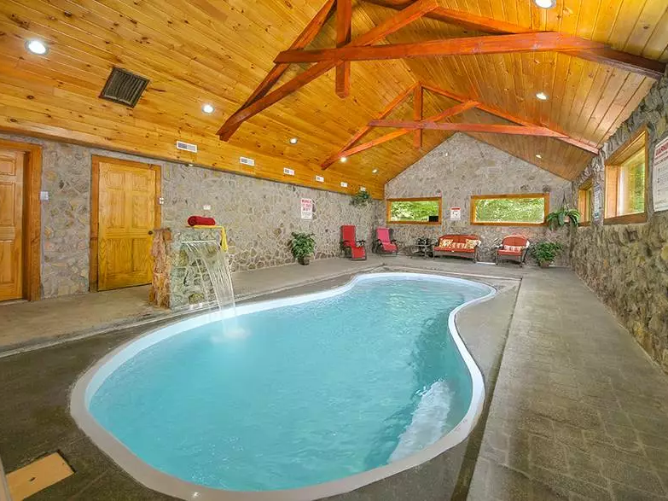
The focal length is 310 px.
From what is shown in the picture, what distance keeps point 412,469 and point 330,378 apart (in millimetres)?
1534

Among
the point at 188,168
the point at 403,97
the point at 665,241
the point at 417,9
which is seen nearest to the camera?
the point at 665,241

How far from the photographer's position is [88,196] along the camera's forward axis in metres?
4.55

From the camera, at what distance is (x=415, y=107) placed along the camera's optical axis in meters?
7.17

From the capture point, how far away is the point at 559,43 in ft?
9.52

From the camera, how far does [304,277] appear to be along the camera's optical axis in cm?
599

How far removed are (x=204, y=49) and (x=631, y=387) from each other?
5.56m

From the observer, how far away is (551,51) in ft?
10.2

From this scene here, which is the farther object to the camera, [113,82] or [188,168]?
[188,168]

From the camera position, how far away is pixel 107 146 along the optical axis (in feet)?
14.7

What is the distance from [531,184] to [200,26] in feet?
29.5

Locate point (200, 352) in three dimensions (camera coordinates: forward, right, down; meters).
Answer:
(3.22, -1.38, 1.06)

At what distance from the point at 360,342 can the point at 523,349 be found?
1.65 m

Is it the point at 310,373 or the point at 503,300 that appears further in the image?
the point at 503,300

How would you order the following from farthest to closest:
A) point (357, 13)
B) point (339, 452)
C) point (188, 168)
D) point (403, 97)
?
point (403, 97), point (188, 168), point (357, 13), point (339, 452)

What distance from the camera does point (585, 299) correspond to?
4.57 meters

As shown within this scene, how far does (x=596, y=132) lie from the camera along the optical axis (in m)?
4.45

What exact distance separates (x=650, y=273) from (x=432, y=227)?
7.87m

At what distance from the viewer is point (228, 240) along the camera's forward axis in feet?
21.2

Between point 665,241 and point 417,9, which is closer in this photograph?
point 665,241

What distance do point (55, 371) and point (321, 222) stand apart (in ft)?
23.8

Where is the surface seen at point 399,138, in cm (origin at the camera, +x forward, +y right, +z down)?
(870, 184, -313)

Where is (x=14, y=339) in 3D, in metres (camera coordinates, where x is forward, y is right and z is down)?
(2.65, -2.74, 0.76)
